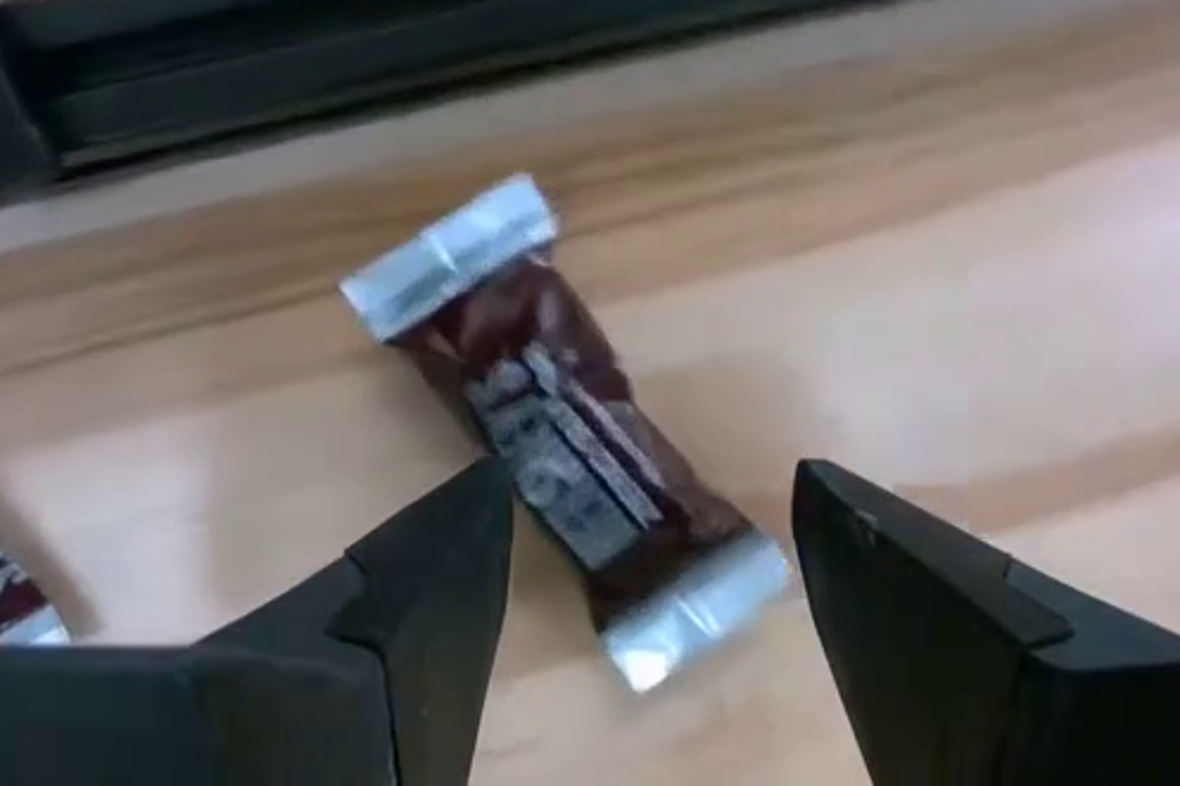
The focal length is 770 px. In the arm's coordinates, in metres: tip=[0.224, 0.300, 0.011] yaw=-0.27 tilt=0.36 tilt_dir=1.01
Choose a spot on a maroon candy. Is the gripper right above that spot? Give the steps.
Maroon candy: at (563, 459)
Spot straight below the gripper: (658, 493)
Gap right in the image ≈ -0.014 m
Gap up in the image ≈ 0.005 m
Image right, in the arm's axes = (cos(yaw), sin(yaw)) = (cos(-0.27), sin(-0.27)) = (0.964, -0.267)
Image up, in the arm's axes = (-sin(yaw), cos(yaw)) = (0.267, 0.964)
Move = gap right × image right + gap up × image up = -0.014 × (0.964, -0.267) + 0.005 × (0.267, 0.964) = (-0.012, 0.009) m
New position = tip + move = (0.224, 0.300) + (-0.012, 0.009) = (0.212, 0.309) m
Distance to move = √((-0.012)² + 0.009²) = 0.015 m
Lined up (within 0.02 m)? 0.015 < 0.02, so yes
